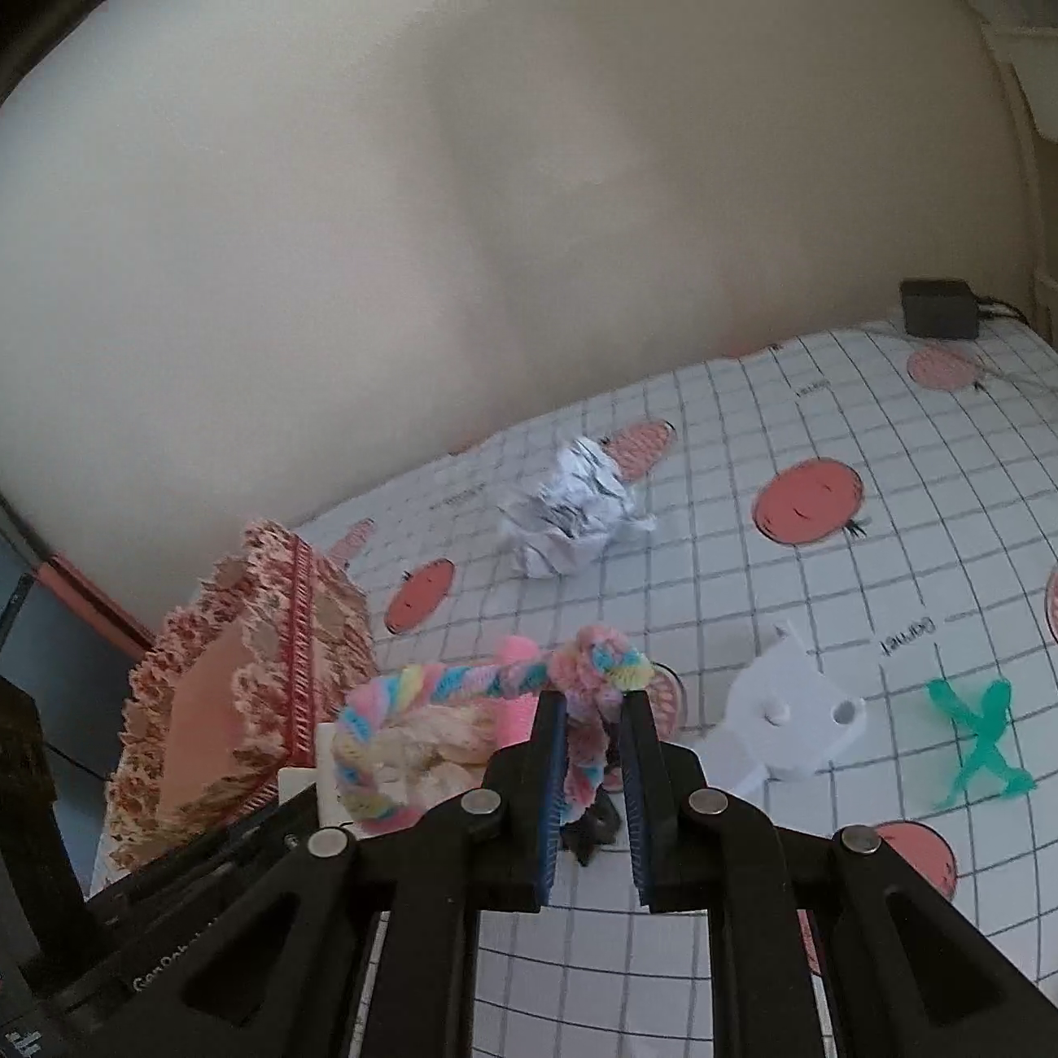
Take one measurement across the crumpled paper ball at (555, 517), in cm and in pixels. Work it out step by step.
Actual size ~ 8.0 cm
Edges: (511, 545), (623, 477)
Apparent size = sqrt((623 - 511)**2 + (545 - 477)**2) = 131 px
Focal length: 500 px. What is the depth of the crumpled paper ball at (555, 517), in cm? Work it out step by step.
Depth = focal length * actual size / apparent size = 500 * 8.0 / 131 = 30.5 cm
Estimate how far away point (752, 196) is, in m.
0.326
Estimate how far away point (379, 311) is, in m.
0.439
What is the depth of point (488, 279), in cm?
41.5
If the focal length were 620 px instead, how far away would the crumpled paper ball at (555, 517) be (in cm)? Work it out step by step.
Depth = focal length * actual size / apparent size = 620 * 8.0 / 131 = 37.9 cm
